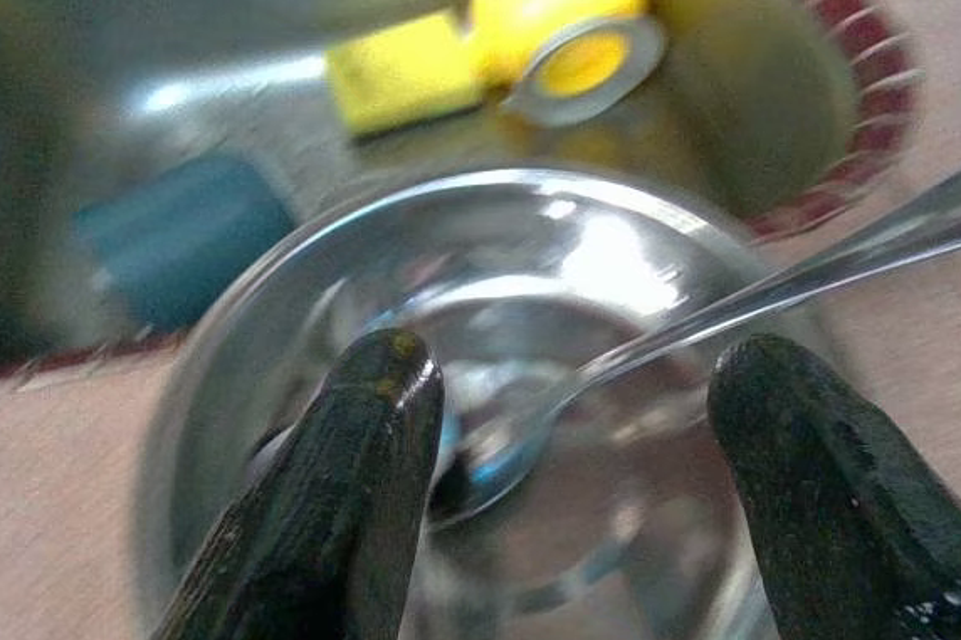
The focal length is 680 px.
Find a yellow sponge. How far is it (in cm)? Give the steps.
Pixel: (405, 74)
Opposite edges: (334, 96), (469, 54)
Size in the image = √((469 - 334)² + (96 - 54)²) = 141 px
Actual size ≈ 8.6 cm
Distance = focal length · actual size / size in the image = 680 · 8.6 / 141 = 41.5 cm
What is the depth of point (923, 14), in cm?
24.4
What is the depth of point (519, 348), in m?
0.17
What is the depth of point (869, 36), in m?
0.24
